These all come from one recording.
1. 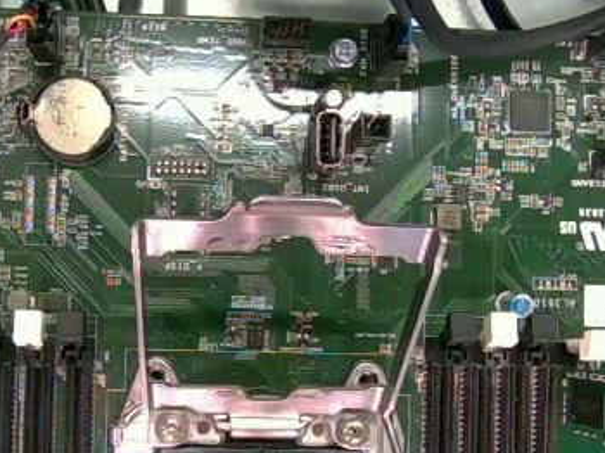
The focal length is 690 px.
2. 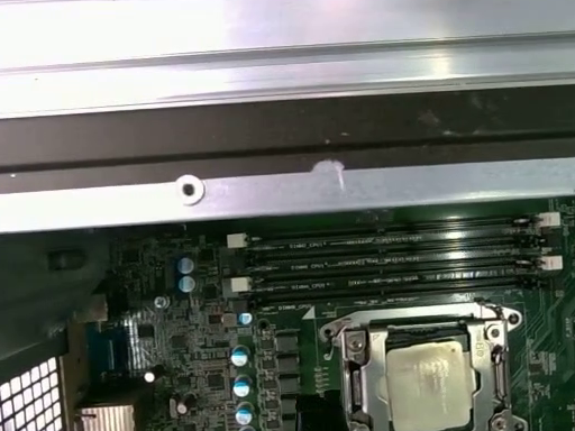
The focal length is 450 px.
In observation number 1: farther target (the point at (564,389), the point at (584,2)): the point at (584,2)
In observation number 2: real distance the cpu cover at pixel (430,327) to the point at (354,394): 50 mm
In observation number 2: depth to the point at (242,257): 213 mm
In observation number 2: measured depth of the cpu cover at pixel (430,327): 217 mm
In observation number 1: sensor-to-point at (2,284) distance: 170 mm
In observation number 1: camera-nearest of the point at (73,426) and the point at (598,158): the point at (73,426)
